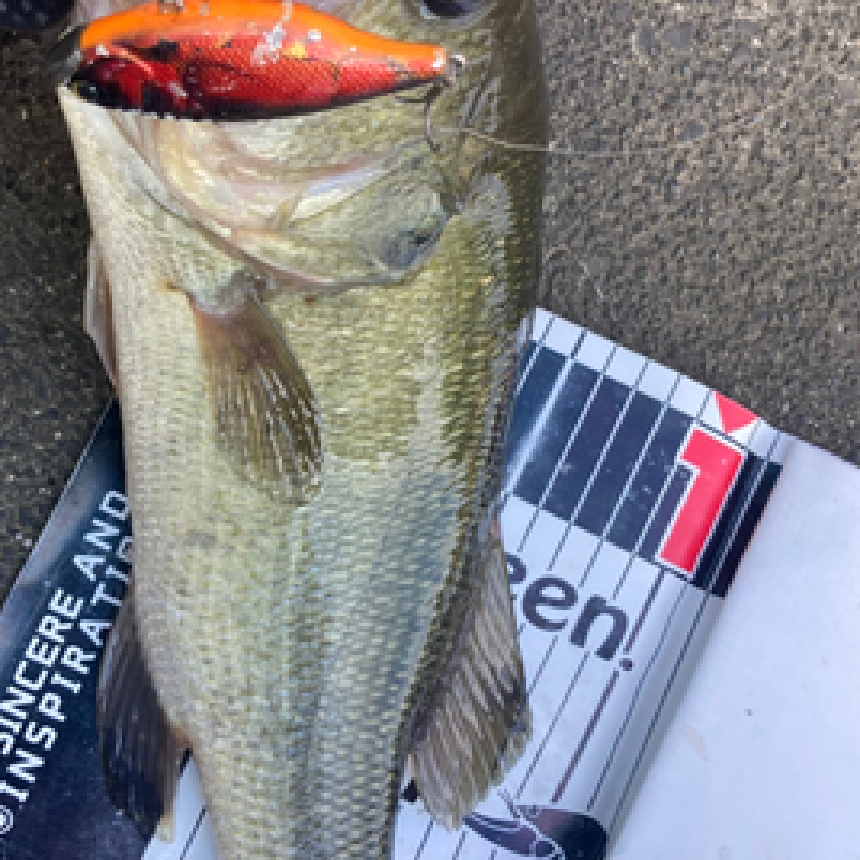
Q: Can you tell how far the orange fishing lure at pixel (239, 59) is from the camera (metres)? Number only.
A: 0.233
